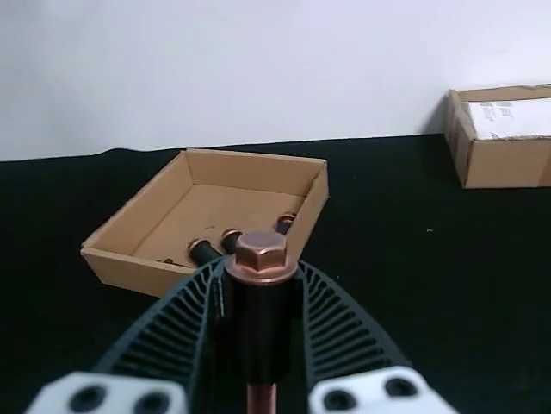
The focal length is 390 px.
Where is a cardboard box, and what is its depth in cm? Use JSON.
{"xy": [207, 191], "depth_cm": 41.9}
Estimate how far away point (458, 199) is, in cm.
35.2
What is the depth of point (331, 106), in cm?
45.5
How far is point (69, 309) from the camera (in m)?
0.315
